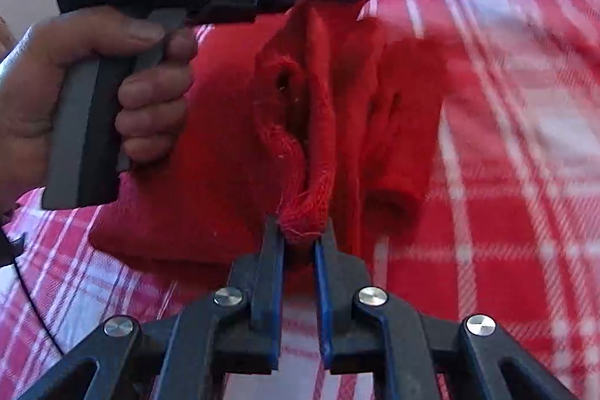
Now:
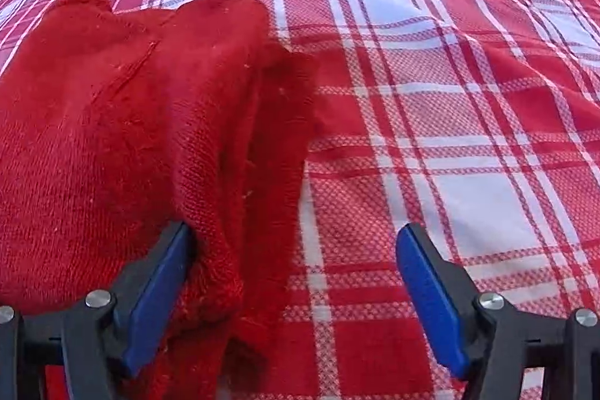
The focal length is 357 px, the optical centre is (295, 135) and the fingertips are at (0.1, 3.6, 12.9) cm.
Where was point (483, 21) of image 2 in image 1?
[568, 18]
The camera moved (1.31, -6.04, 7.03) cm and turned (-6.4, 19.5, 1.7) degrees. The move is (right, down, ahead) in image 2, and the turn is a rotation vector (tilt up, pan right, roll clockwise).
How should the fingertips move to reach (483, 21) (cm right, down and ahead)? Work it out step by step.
In image 1: (568, 18)
Lens distortion: too large to triangulate
Estimated depth ≈ 23.2 cm
Right of the camera ≈ 14.2 cm
Down from the camera ≈ -8.6 cm
Offset = (right, down, depth) - fingertips = (14.2, -8.6, 23.2) - (0.1, 3.6, 12.9) = (14.1, -12.2, 10.3) cm
Is that point where the fingertips would close? no
